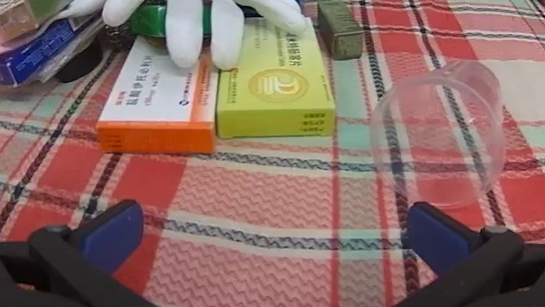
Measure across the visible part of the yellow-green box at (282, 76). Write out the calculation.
Actual size: about 6.5 cm
Opposite edges: (220, 78), (326, 76)
Size in the image = sqrt((326 - 220)^2 + (78 - 76)^2) = 106 px
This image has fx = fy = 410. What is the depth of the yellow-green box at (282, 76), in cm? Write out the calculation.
Depth = focal length * actual size / size in the image = 410 * 6.5 / 106 = 25.1 cm
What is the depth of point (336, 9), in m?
0.328
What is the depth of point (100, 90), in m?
0.274
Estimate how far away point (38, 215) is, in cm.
18.5
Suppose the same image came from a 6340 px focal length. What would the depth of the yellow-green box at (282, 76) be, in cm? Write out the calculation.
Depth = focal length * actual size / size in the image = 6340 * 6.5 / 106 = 388.8 cm
